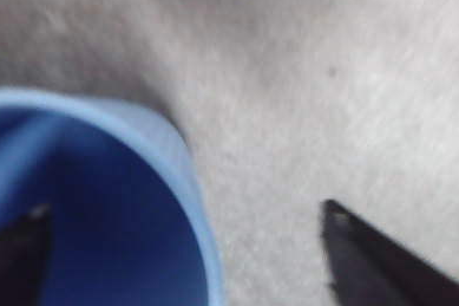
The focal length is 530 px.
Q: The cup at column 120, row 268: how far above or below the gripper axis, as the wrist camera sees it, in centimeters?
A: 4.1 down
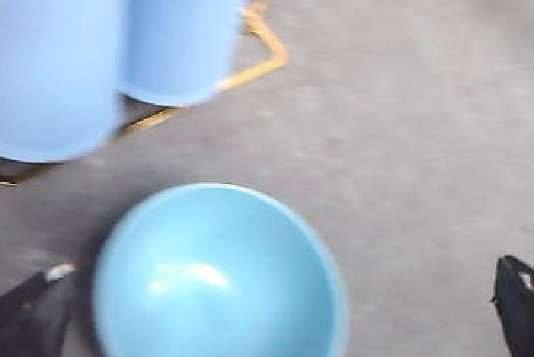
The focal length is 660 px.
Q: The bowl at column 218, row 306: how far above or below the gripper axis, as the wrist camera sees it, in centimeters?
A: 14.5 down
